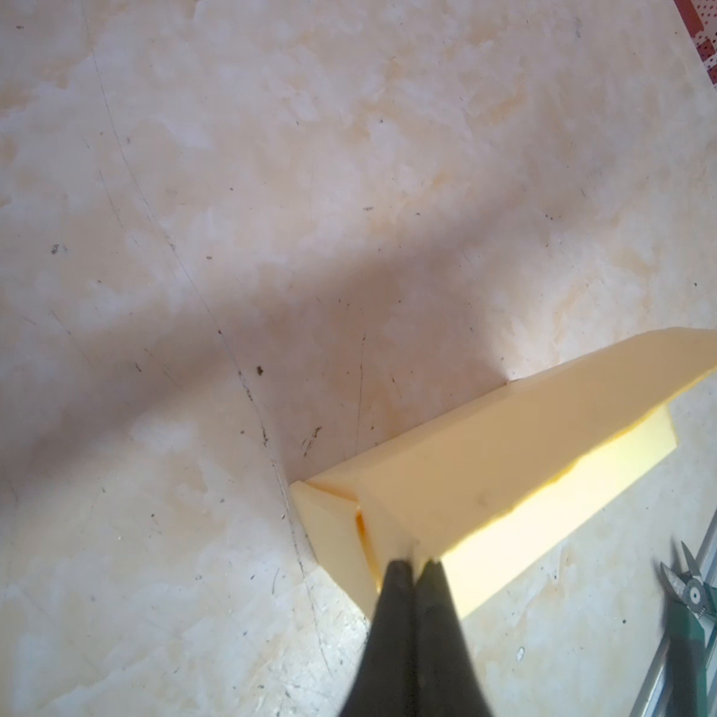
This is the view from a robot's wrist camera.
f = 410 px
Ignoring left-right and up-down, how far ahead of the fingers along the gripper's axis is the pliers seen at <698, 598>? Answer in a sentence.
Ignoring sideways offset, the pliers seen at <698, 598> is ahead of the fingertips along the approach axis by 13.5 centimetres.

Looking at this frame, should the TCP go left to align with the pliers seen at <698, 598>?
Nope

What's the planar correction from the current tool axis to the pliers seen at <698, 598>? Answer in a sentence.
The in-plane displacement from the gripper axis to the pliers seen at <698, 598> amounts to 22.1 centimetres right and 21.0 centimetres down.

